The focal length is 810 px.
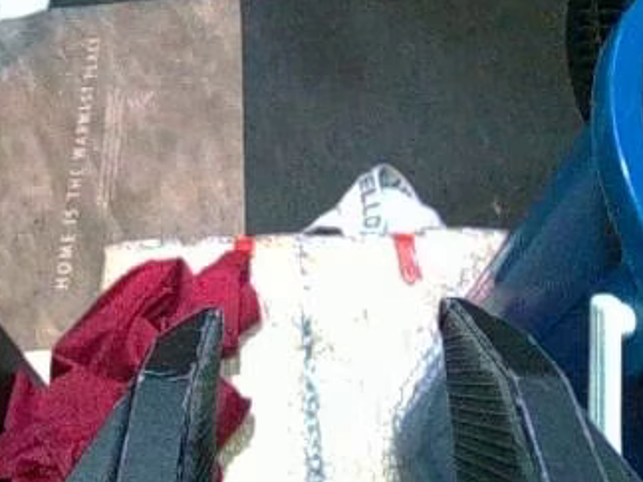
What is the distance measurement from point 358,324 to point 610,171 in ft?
1.09

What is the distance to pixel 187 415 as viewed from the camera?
86mm

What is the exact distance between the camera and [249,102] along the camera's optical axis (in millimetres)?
1023

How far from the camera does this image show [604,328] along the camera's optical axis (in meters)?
0.28

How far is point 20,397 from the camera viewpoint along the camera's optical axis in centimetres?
51.3

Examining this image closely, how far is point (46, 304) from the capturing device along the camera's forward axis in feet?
2.84

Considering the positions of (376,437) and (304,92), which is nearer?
(376,437)

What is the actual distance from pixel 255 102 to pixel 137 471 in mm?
967

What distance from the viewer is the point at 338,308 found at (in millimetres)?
609

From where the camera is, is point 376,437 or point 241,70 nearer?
point 376,437

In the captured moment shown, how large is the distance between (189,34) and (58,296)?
0.43 m

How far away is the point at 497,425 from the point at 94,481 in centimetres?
4.4

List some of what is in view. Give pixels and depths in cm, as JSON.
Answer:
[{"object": "red cloth", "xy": [110, 354], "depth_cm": 53.1}]

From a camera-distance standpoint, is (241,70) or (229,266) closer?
(229,266)

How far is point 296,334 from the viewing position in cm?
59.7

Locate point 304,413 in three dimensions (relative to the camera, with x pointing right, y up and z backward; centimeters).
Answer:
(-1.3, -11.9, -56.1)

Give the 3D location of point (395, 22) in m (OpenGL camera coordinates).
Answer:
(0.096, 0.288, -1.090)

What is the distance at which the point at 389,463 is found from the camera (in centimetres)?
54.2
